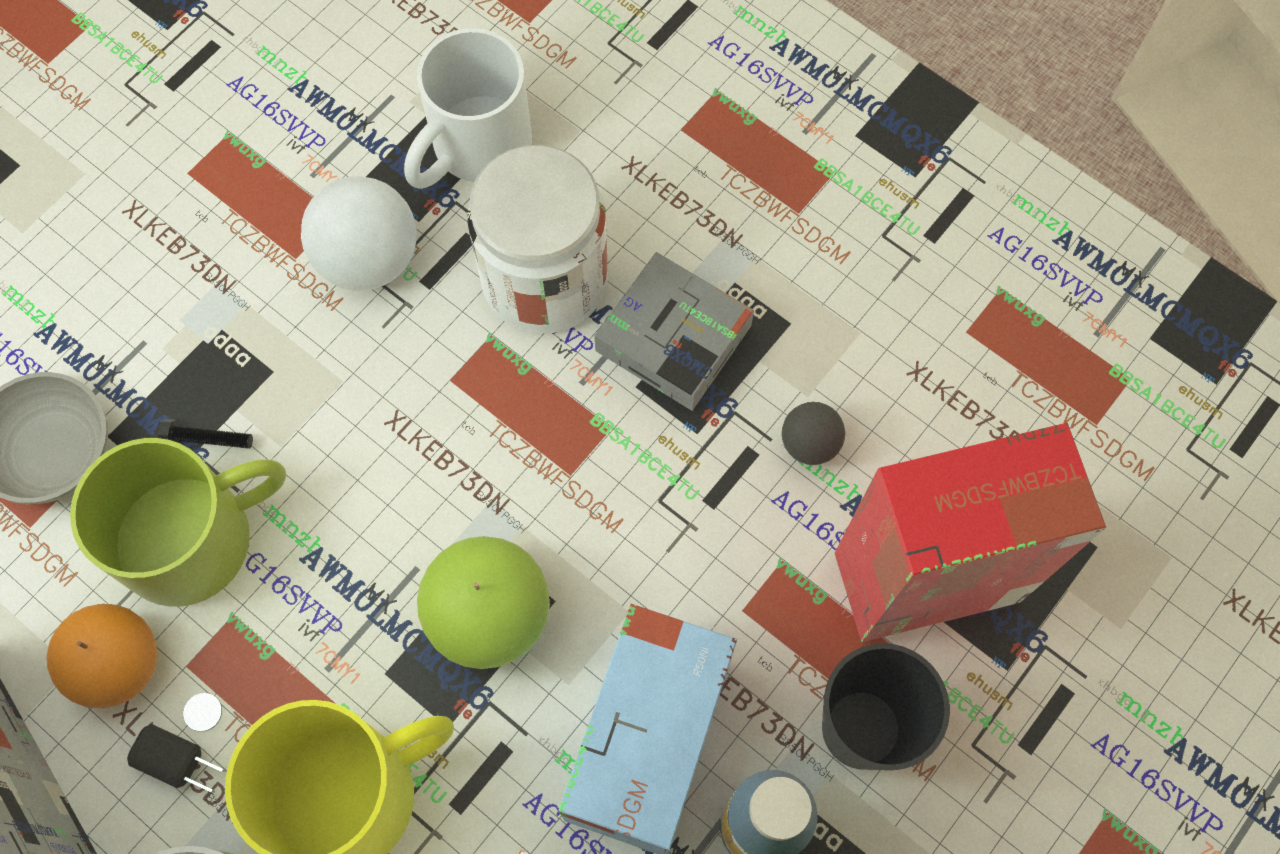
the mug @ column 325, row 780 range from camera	85.5cm
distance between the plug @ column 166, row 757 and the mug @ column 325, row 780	9.2cm
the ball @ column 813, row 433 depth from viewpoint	89.2cm
